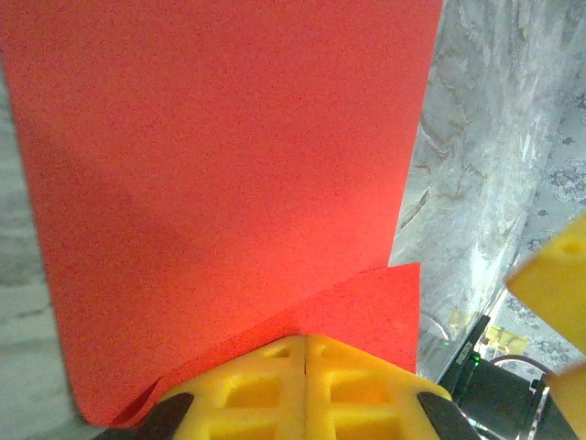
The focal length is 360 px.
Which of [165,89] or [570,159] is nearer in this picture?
[165,89]

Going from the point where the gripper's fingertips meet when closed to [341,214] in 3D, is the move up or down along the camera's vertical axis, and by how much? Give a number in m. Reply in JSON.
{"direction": "up", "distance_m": 0.037}

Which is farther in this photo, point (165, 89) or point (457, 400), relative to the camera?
point (457, 400)

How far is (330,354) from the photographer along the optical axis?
0.080 meters

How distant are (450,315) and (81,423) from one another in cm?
26.4

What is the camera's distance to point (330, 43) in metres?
0.070

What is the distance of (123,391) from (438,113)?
0.403 feet

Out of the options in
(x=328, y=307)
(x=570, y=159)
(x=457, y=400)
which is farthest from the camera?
(x=570, y=159)

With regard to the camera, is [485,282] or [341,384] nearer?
[341,384]

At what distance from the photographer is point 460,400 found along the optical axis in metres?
0.370

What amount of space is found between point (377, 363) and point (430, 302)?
0.147 metres

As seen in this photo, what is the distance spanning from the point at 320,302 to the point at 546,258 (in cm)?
7.2

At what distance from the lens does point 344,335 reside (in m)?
0.109

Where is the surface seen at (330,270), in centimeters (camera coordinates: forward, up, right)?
(9.6, -1.3, 0.9)

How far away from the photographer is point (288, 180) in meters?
0.073

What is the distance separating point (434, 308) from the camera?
0.721 feet

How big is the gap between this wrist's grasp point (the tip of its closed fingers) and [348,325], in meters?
0.022

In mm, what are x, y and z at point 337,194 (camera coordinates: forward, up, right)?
(88, 6, 10)

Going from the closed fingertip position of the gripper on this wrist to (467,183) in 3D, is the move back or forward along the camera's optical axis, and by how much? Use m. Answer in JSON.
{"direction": "forward", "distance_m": 0.097}

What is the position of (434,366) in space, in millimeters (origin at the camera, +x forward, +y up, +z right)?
(287, -117, 110)

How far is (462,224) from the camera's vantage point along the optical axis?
0.209 metres

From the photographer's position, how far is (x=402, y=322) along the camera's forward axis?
0.134m

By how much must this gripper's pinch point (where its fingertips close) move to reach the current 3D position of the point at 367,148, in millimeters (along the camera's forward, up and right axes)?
(0, 54, 17)

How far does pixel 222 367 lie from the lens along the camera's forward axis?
0.239 feet

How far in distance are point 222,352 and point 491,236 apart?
0.973 ft

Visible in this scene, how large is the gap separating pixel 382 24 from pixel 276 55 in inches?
1.40

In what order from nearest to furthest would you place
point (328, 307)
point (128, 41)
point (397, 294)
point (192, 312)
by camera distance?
point (128, 41)
point (192, 312)
point (328, 307)
point (397, 294)
